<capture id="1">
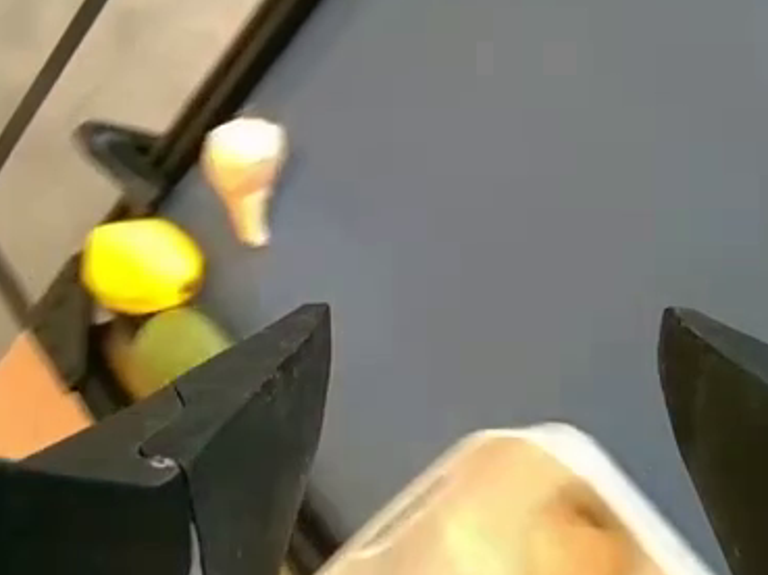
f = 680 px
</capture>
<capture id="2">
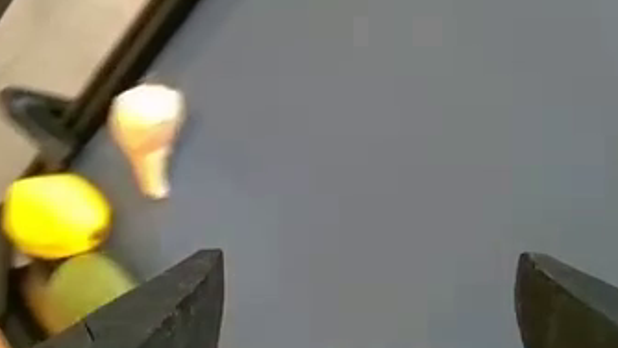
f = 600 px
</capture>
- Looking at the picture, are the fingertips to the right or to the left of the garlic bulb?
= right
